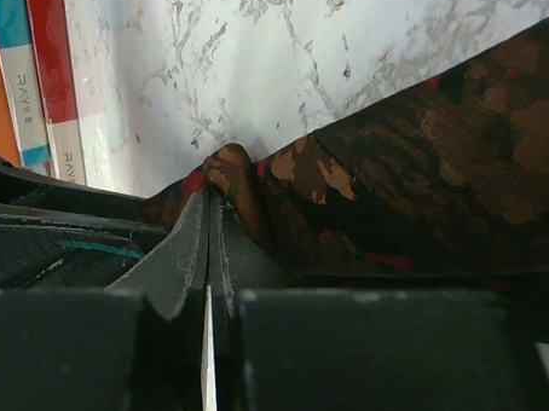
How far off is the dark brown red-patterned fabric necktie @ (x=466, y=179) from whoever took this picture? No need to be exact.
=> 8 cm
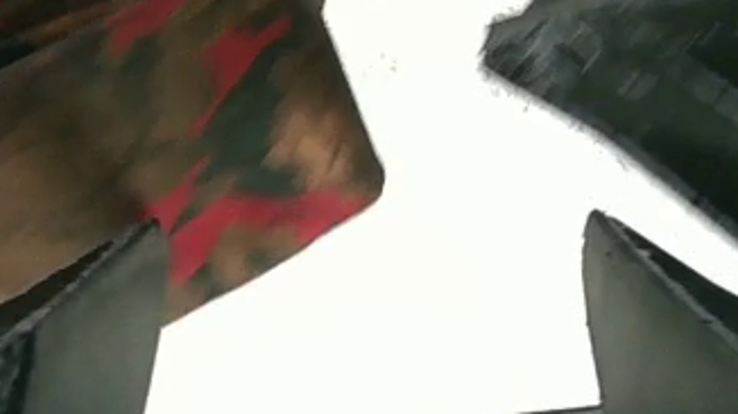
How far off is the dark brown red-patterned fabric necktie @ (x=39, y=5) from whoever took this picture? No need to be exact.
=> 16 cm
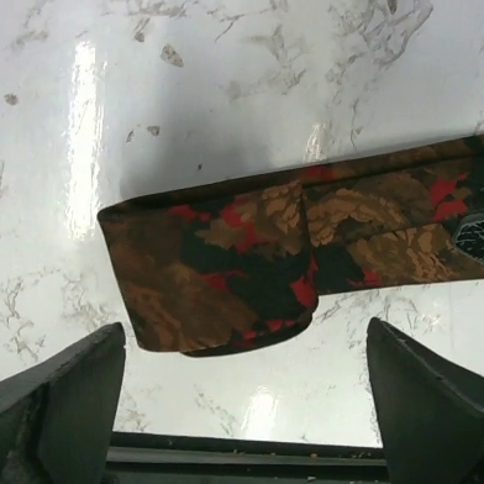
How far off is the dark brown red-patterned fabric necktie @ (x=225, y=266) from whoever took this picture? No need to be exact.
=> 20 cm
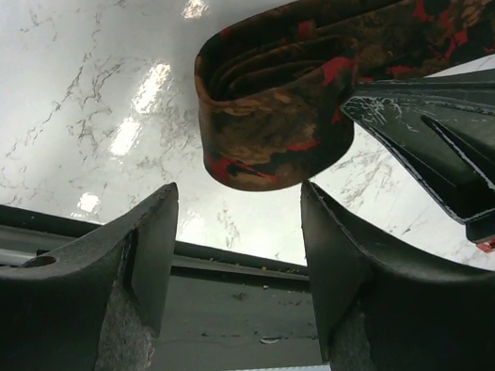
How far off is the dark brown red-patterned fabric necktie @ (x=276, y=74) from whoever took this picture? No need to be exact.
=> 18 cm
